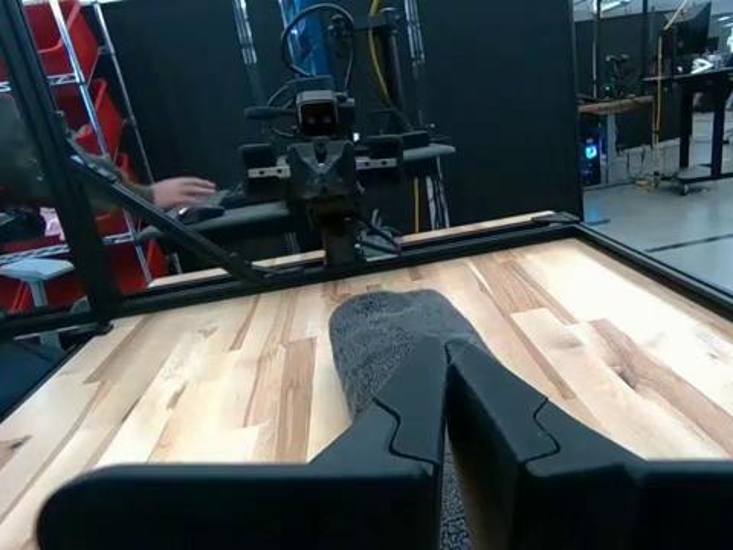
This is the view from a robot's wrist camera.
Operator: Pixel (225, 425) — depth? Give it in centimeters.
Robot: 43.3 centimeters
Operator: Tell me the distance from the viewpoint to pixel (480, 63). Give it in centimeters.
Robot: 256.8 centimeters
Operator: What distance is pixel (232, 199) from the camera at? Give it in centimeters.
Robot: 131.9 centimeters
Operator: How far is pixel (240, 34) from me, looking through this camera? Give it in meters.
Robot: 2.433 meters
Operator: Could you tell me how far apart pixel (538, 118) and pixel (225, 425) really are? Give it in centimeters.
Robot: 266.6 centimeters
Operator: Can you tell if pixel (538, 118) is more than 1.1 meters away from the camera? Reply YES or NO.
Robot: YES
